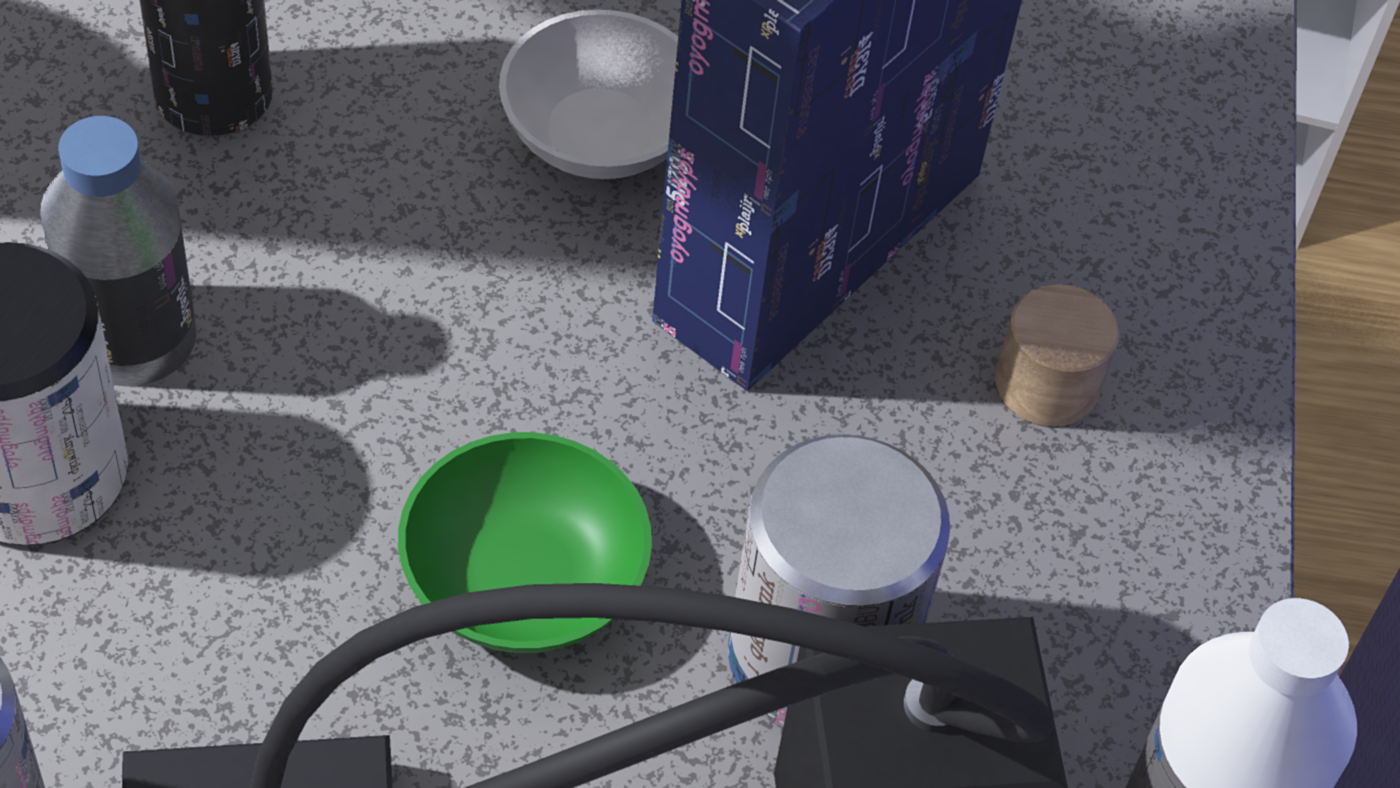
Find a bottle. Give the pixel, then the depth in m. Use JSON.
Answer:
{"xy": [1257, 709], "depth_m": 0.884}

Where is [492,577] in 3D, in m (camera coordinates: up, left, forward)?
(-0.074, 0.083, 1.061)

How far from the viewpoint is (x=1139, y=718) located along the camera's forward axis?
1.049 meters

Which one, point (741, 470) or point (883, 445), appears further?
point (741, 470)

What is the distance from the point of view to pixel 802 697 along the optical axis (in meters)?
0.796

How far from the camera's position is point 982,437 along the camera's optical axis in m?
1.122

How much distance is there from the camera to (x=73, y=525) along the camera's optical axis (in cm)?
105.4

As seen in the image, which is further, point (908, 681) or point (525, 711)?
point (525, 711)

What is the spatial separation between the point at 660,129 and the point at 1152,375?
24.8cm

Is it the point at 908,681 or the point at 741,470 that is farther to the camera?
the point at 741,470

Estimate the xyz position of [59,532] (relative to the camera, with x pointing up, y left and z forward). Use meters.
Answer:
(-0.055, 0.255, 1.052)

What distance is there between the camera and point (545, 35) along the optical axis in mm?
1197

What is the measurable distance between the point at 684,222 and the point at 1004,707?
1.140ft

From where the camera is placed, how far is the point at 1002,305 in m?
1.163

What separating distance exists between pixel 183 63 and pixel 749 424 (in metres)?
0.291

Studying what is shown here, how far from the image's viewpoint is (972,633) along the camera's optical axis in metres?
0.932

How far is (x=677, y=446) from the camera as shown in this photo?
1.108m

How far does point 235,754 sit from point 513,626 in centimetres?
12.5
